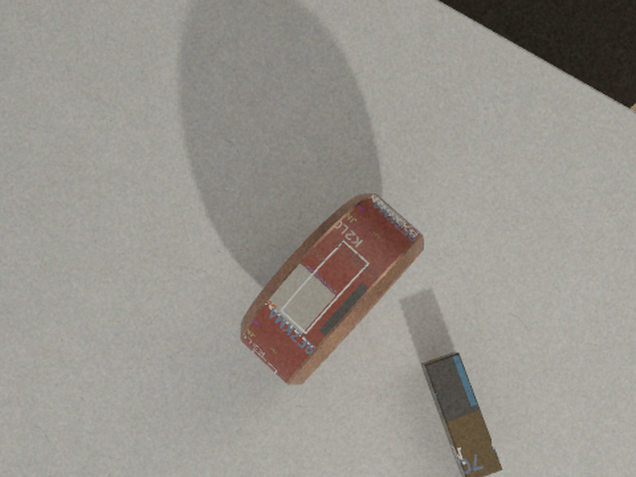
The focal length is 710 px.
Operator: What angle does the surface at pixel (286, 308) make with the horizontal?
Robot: About 26°
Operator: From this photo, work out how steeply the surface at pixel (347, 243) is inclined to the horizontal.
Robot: About 21°
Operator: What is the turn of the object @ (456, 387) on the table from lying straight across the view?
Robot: About 71°
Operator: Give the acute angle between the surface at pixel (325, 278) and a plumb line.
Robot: About 88°
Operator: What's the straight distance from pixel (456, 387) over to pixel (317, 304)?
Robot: About 0.094 m
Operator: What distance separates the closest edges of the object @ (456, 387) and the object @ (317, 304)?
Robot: About 0.035 m
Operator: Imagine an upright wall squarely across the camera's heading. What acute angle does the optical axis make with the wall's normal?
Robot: About 81°
